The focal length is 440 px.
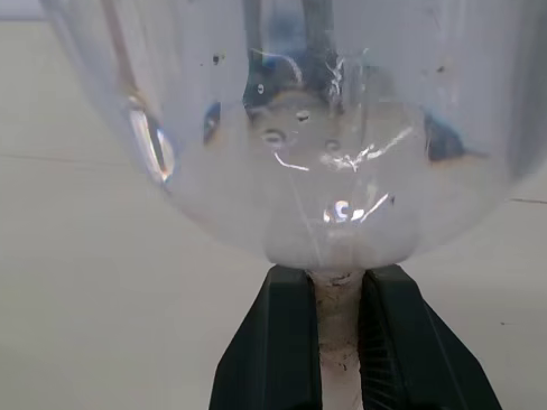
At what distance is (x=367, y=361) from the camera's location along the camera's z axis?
2.94 inches

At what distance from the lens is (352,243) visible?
0.272 ft

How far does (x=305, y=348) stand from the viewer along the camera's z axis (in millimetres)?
64

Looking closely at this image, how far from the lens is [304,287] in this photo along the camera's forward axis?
0.075m

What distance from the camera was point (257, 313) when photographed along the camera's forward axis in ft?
0.232

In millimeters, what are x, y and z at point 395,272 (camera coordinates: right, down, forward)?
(22, 12, 80)

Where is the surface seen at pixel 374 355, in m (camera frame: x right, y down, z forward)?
(0.017, 0.025, 0.071)

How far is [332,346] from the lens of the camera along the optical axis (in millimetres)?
82

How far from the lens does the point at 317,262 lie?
8.1 centimetres

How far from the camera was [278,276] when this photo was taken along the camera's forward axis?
0.078 metres

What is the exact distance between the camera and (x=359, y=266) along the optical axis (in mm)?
80

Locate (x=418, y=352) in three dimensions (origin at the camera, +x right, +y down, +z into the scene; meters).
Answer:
(0.022, 0.022, 0.064)
